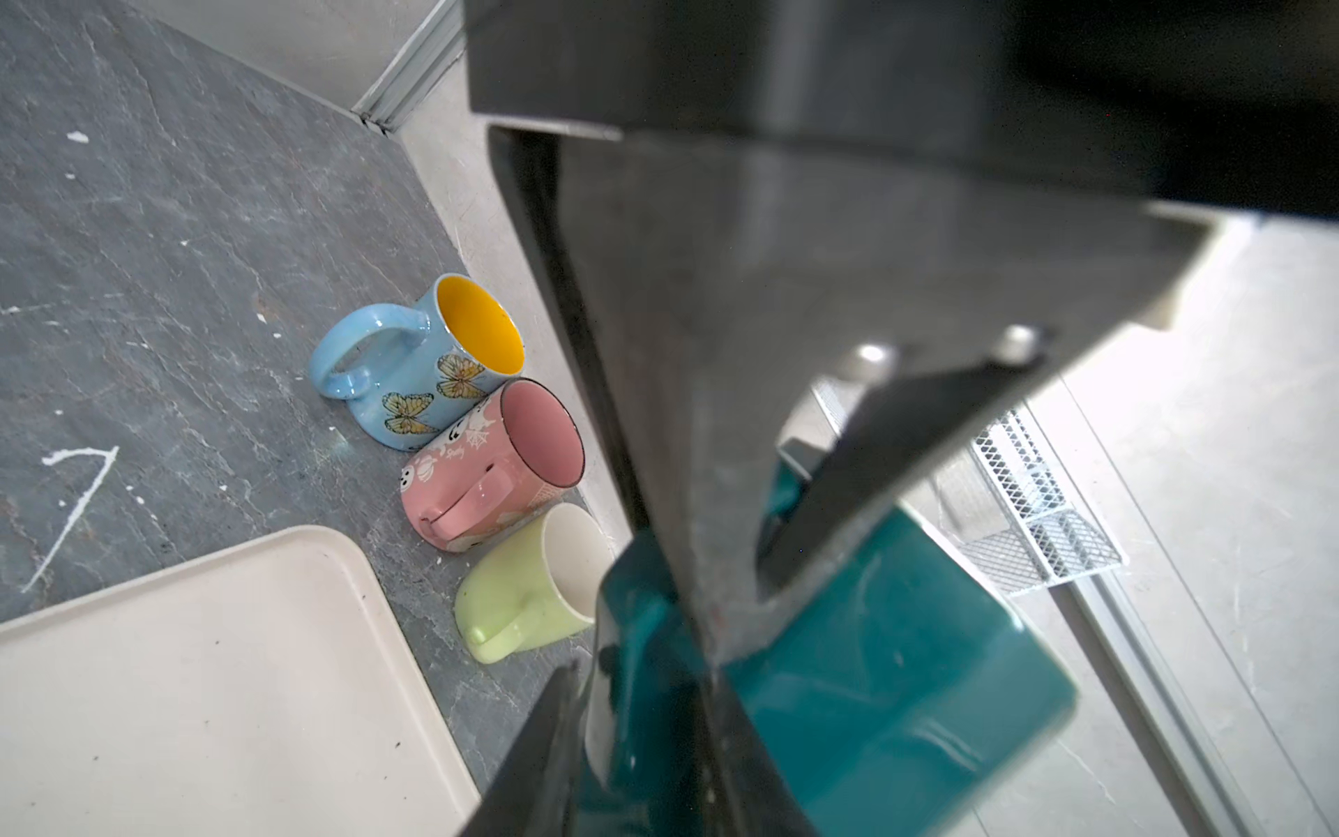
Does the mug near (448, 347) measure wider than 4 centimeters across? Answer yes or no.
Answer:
yes
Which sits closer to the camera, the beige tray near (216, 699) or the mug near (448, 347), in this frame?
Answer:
the beige tray
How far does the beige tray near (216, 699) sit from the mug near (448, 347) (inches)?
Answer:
8.0 inches
